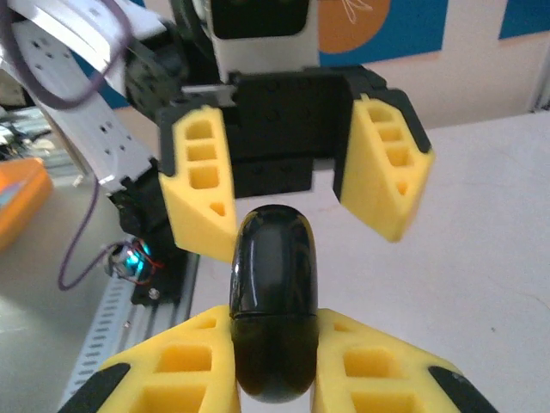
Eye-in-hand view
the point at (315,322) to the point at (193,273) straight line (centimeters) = 44.0
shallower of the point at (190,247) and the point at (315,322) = point at (315,322)
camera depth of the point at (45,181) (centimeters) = 69.0
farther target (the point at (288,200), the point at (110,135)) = point at (288,200)
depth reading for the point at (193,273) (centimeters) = 48.8
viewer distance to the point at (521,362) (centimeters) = 32.8
